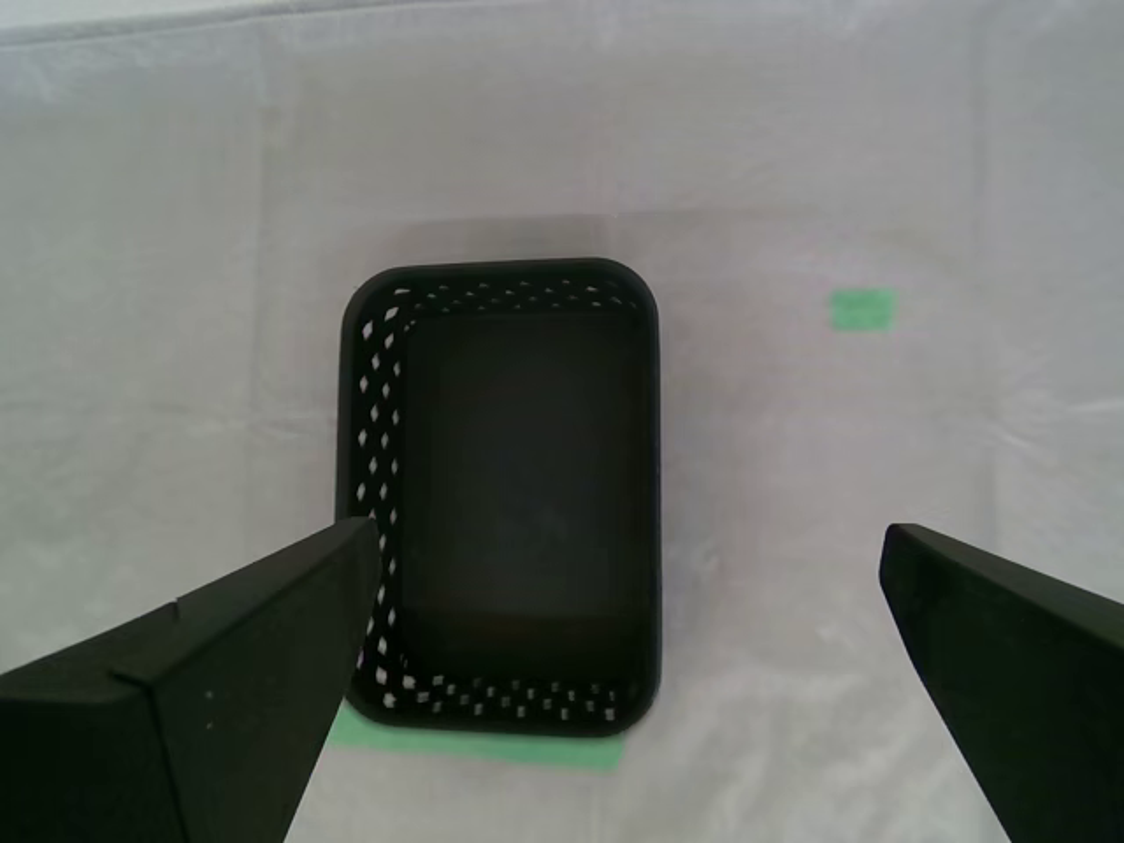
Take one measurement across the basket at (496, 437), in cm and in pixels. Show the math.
Actual size ~ 19.3 cm
Endpoints: (495, 265), (499, 732)
Size in pixels = sqrt((499 - 495)**2 + (732 - 265)**2) = 467 px
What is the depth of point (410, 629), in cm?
33.5
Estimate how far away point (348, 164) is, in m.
0.362
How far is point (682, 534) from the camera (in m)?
0.322
